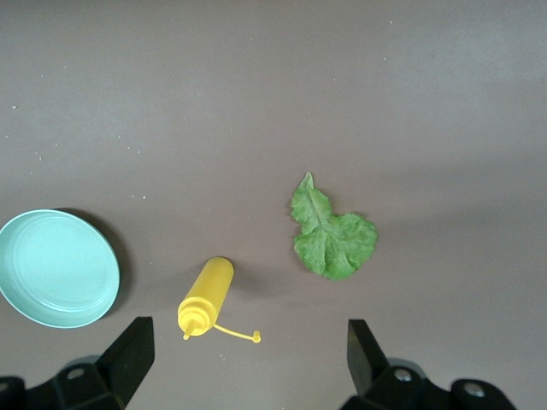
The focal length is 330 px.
<question>If this image were rotated 180 degrees, on which side of the green lettuce leaf seen at 333,245 would the yellow squeeze bottle seen at 200,307 be, right or left?</question>
<answer>right</answer>
<question>If the image is cropped to the columns between its right edge and the yellow squeeze bottle seen at 200,307's center, is the green lettuce leaf seen at 333,245's center inside the crop?</question>
<answer>yes</answer>
